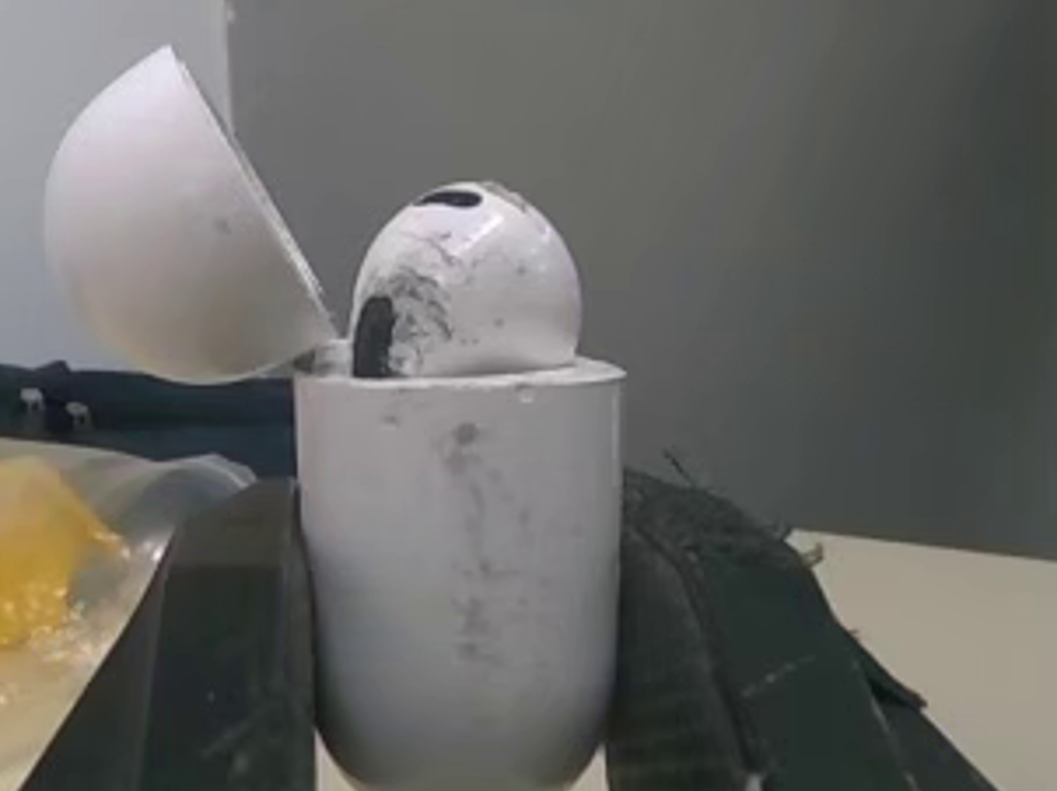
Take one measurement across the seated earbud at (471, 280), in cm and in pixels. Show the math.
Physical span ≈ 1.3 cm
Endpoints: (358, 280), (575, 280)
Span in pixels = 575 − 358 = 217 px
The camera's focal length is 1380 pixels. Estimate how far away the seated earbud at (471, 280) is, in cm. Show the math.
Distance from the camera = focal length × physical span ÷ span in pixels = 1380 × 1.3 ÷ 217 = 8.3 cm
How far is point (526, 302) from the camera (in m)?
0.083
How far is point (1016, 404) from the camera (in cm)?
94.5
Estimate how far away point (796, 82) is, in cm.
84.5
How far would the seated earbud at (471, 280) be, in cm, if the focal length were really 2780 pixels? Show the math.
Distance from the camera = focal length × physical span ÷ span in pixels = 2780 × 1.3 ÷ 217 = 16.7 cm
